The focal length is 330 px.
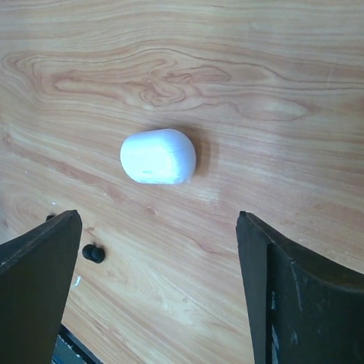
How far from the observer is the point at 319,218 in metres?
0.190

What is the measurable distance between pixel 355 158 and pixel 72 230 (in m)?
0.143

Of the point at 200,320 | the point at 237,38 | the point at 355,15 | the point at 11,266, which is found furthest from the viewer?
the point at 200,320

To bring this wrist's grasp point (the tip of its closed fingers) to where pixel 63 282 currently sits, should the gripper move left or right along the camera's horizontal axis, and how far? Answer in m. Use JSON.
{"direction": "left", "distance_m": 0.033}

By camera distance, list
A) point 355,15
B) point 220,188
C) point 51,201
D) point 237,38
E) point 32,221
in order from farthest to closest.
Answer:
1. point 32,221
2. point 51,201
3. point 220,188
4. point 237,38
5. point 355,15

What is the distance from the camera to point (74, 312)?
1.474ft

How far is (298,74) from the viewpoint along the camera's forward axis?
176 mm

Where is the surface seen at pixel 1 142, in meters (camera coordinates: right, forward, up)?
(-0.261, 0.457, 0.057)

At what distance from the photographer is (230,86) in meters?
0.203

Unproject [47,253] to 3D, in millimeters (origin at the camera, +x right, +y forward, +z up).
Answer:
(-45, 108, -24)

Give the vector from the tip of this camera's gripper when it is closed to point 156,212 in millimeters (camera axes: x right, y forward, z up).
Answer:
(-9, 131, -9)

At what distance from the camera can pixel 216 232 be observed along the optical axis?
0.798 feet

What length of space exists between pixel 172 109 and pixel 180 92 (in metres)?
0.014

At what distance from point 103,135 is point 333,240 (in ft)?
0.681

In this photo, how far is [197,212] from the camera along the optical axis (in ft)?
0.819

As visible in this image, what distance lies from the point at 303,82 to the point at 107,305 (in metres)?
0.326

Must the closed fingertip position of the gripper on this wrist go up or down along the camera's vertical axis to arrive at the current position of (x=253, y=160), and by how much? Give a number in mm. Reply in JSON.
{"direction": "up", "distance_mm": 31}

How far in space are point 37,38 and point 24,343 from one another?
0.322 meters

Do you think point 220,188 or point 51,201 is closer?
point 220,188

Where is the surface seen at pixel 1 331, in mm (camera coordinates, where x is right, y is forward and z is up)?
(-45, 78, -37)

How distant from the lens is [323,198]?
0.608 ft

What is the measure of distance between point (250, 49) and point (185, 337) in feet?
0.820

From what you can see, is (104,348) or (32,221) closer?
(104,348)

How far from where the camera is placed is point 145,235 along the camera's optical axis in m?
0.298

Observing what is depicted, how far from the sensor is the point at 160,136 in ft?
0.733

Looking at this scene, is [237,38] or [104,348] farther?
[104,348]

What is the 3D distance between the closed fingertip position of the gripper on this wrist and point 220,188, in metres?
0.090
